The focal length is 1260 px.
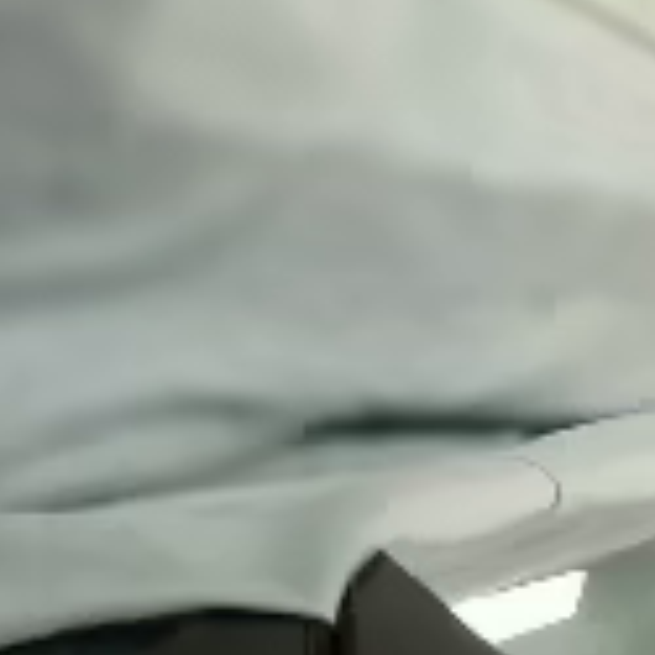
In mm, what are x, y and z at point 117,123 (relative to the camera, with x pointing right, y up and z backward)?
(-43, 42, -263)

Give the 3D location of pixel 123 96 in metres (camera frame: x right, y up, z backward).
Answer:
(-0.042, 0.048, -0.263)

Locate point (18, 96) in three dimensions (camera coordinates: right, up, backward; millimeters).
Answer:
(-59, 44, -243)

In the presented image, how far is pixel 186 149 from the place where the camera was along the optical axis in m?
0.281

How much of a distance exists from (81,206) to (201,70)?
4.2cm

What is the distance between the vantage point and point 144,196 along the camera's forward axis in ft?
0.902

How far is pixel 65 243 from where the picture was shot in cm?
26.1

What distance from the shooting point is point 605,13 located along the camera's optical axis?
425 millimetres

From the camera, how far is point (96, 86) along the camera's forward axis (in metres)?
0.257

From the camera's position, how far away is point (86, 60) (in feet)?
0.829

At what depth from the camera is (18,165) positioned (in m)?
0.248

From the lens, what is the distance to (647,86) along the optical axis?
46.1cm

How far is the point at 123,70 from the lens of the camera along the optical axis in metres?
0.261
